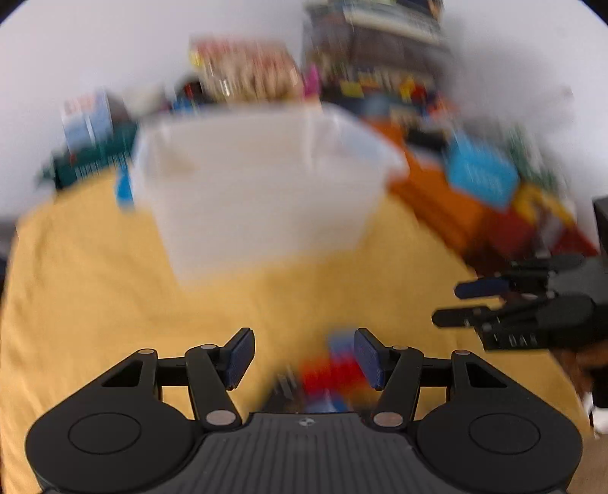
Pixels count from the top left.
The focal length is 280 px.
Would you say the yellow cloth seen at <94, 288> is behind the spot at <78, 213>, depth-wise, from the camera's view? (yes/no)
No

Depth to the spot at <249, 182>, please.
21.3cm

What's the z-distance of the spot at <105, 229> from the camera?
32.4cm

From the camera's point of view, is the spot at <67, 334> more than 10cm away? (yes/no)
Yes

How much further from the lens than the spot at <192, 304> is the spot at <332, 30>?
15.4cm

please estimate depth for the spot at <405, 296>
31.7cm

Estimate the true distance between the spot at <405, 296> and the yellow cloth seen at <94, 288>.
36.8cm

